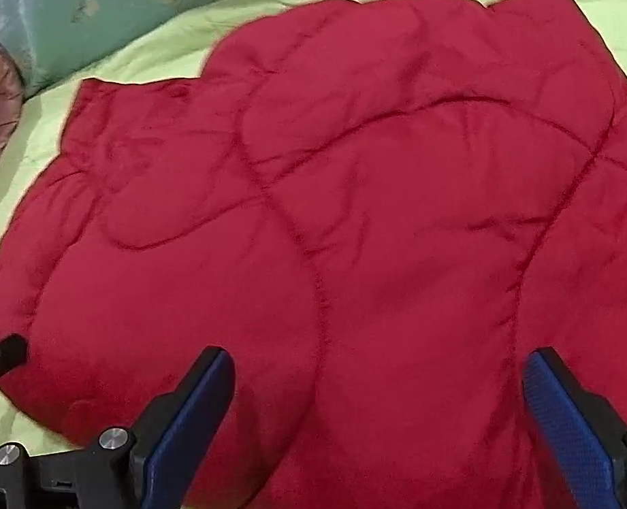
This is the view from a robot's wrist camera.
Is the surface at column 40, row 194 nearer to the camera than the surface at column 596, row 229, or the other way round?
the surface at column 596, row 229
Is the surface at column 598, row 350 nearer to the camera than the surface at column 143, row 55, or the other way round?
the surface at column 598, row 350
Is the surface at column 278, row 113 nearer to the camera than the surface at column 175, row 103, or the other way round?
the surface at column 278, row 113
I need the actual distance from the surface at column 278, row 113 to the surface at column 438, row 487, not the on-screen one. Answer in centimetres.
approximately 18.5 centimetres
